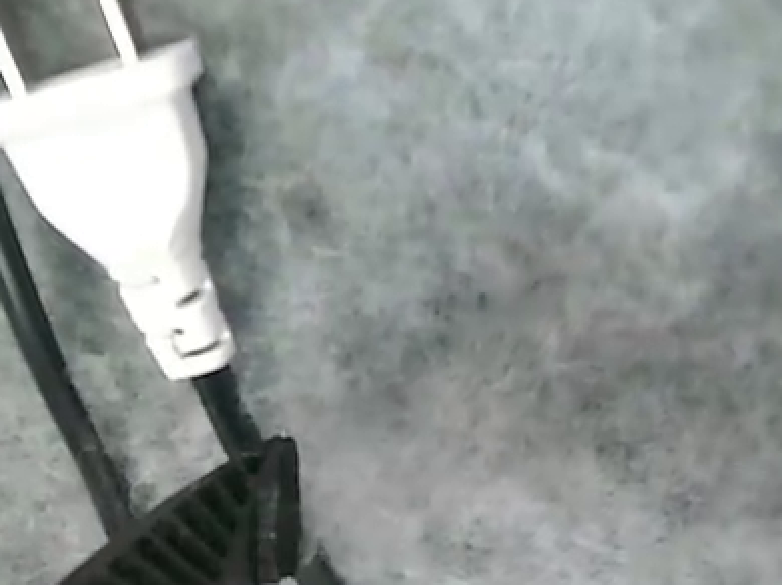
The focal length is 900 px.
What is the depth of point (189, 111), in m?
0.10
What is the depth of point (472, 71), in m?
0.10
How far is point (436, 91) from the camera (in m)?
0.10
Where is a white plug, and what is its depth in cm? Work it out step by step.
Pixel: (105, 143)
Edges: (32, 201), (199, 65)
Size in the image = √((199 − 32)² + (201 − 65)²) = 215 px
Actual size ≈ 2.3 cm
Distance = focal length × actual size ÷ size in the image = 900 × 2.3 ÷ 215 = 9.6 cm
